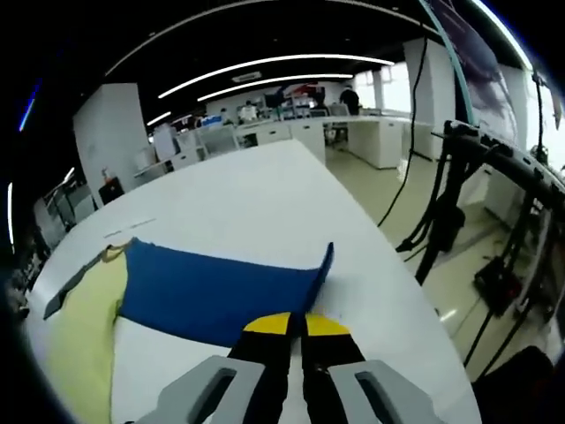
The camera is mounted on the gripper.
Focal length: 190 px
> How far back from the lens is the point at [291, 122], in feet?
Approximately 6.7 feet
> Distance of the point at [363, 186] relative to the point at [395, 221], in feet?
Approximately 2.4 feet
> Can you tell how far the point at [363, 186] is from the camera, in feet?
Approximately 6.9 feet
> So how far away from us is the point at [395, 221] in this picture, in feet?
Approximately 5.0 feet
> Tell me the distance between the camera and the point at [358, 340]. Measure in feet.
Approximately 0.4 feet
